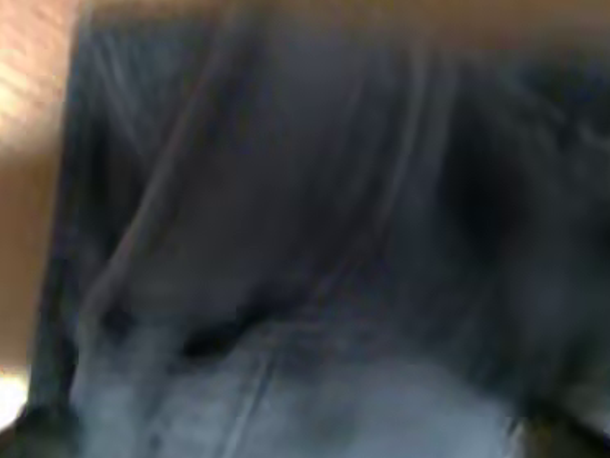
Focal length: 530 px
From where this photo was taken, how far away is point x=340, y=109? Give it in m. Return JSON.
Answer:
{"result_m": 0.090}
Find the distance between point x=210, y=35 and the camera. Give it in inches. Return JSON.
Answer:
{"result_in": 3.4}
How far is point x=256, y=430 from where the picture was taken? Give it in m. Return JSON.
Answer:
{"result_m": 0.104}
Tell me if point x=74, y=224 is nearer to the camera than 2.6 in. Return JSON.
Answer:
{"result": false}
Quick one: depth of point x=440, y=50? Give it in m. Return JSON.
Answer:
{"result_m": 0.089}
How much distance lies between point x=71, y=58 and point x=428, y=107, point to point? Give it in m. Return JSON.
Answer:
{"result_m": 0.059}
